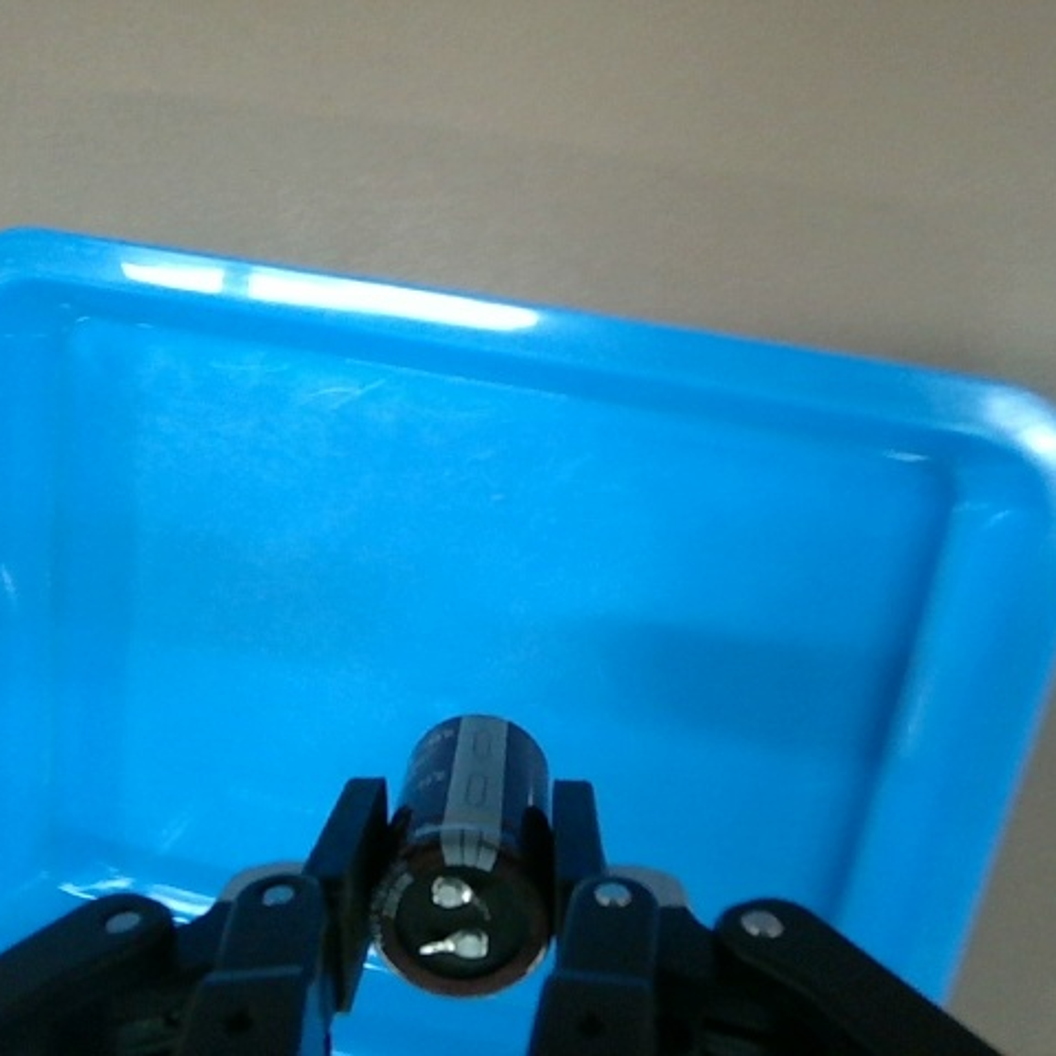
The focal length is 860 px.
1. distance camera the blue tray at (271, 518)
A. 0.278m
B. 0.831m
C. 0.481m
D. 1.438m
A
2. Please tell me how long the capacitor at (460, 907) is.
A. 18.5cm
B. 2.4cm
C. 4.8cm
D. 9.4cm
C
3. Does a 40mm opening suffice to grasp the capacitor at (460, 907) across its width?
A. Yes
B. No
A
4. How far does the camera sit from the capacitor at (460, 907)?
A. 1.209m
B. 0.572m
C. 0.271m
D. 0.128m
D
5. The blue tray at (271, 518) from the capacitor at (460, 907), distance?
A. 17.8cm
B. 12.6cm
A
